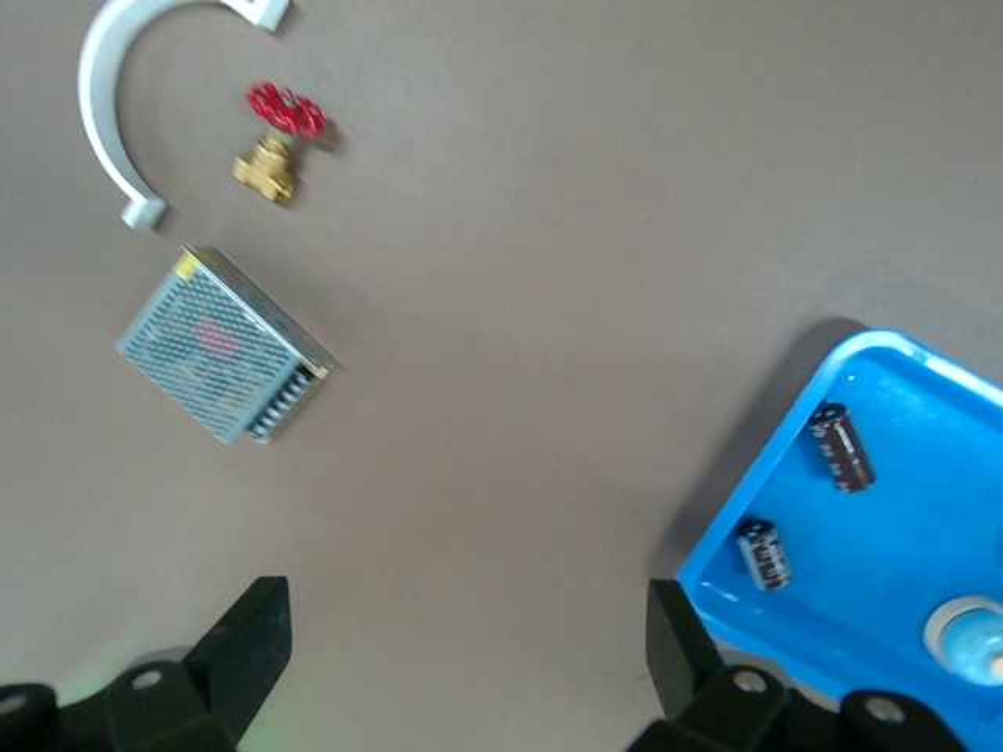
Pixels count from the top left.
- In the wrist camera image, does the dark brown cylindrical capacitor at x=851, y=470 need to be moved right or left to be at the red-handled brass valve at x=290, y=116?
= left
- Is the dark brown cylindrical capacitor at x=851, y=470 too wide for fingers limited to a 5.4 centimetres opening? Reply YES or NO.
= NO.
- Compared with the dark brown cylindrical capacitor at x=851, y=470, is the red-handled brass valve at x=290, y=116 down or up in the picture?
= up
